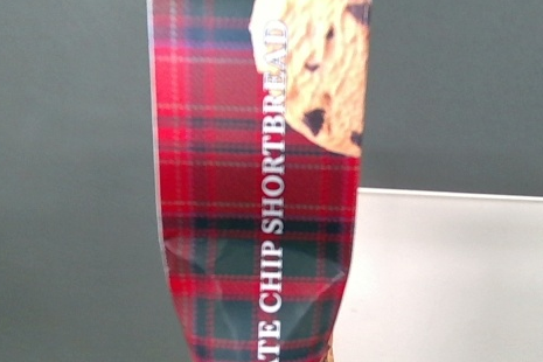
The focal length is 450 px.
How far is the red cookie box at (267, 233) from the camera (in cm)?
8.4
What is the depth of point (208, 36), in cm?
7.8
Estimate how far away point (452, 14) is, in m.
0.389
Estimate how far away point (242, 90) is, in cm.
8.0
